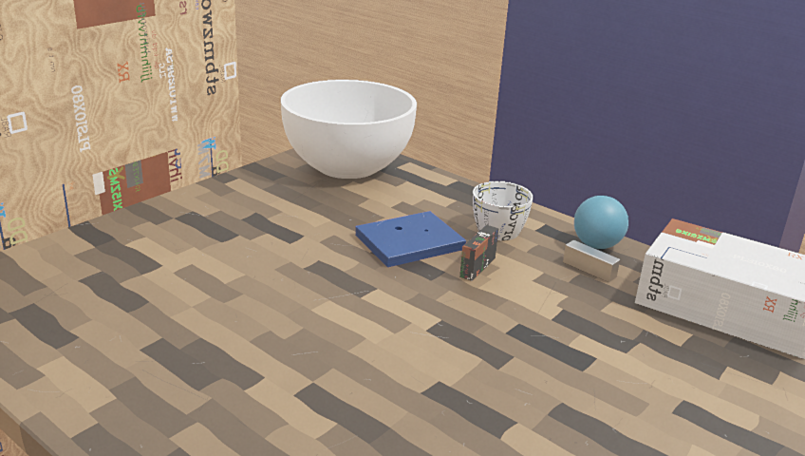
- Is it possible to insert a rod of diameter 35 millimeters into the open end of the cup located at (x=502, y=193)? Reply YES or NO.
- YES
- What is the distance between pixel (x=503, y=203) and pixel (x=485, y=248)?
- 121 millimeters
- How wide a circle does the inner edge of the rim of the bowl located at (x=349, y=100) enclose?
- 156 millimeters
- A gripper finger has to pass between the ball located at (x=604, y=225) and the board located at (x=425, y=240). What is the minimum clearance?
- 118 millimeters
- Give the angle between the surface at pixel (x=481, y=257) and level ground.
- 90°
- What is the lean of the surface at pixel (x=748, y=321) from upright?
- 0°
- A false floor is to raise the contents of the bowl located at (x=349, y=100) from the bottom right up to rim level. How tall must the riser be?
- 82 millimeters
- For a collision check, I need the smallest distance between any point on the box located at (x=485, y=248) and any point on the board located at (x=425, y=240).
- 21 millimeters
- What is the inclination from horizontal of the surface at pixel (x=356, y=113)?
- 70°
